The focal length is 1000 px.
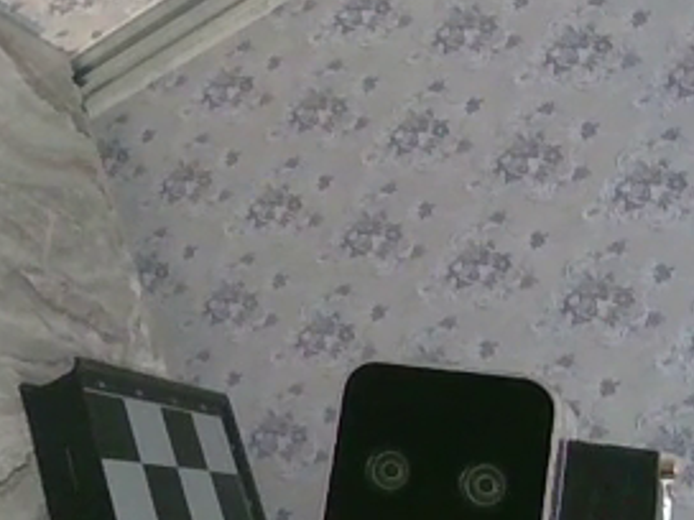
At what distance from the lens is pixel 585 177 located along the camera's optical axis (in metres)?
0.742

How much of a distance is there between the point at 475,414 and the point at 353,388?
0.024m

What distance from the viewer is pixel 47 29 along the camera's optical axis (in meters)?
0.823

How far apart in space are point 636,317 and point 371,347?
0.623ft

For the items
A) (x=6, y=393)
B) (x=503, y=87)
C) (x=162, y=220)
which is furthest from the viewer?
(x=162, y=220)

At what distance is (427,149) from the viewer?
78.7cm

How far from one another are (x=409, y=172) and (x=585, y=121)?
132 mm

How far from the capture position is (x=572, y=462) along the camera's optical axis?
0.189 metres

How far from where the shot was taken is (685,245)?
2.331 feet

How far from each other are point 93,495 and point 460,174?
0.390 m

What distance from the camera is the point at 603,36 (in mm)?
756

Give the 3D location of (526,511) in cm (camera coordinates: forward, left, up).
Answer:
(18.2, -3.1, -4.5)

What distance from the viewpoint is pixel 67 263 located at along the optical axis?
2.169ft

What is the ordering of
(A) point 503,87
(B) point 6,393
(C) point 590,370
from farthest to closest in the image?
(A) point 503,87
(C) point 590,370
(B) point 6,393

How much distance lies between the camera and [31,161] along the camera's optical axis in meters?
0.678

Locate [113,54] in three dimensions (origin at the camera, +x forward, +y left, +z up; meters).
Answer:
(0.867, 0.206, 0.181)

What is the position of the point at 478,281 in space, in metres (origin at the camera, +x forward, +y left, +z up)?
(0.755, -0.094, -0.016)

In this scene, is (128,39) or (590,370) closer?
(590,370)

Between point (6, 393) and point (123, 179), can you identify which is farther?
point (123, 179)

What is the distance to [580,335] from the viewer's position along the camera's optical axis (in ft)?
2.370

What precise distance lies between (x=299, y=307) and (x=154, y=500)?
0.916ft

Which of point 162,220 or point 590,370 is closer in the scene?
point 590,370

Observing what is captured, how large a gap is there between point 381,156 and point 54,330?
0.308 m
